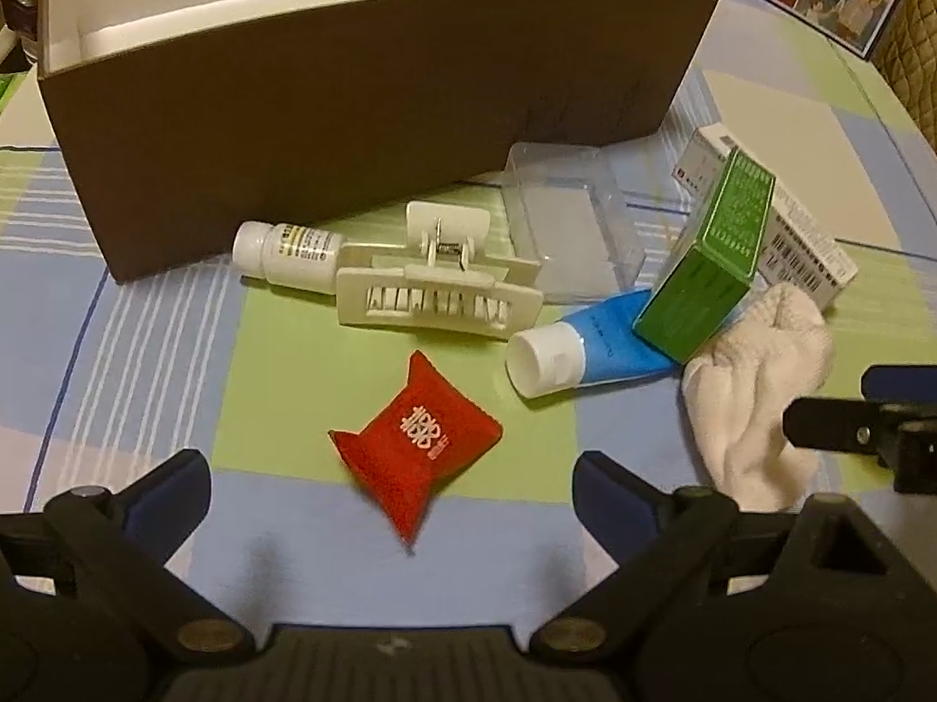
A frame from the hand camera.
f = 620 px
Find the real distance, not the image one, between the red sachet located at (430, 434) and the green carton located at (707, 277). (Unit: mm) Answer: 127 mm
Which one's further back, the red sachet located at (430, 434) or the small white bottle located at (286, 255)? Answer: the small white bottle
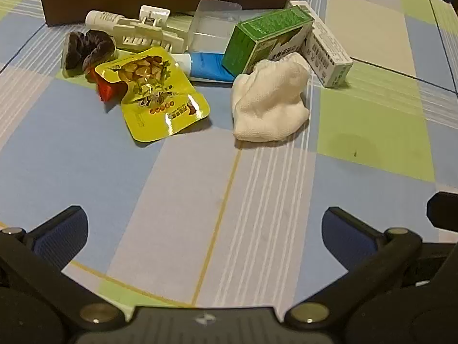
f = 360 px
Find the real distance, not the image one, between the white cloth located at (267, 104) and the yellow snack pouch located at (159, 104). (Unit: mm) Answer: 103 mm
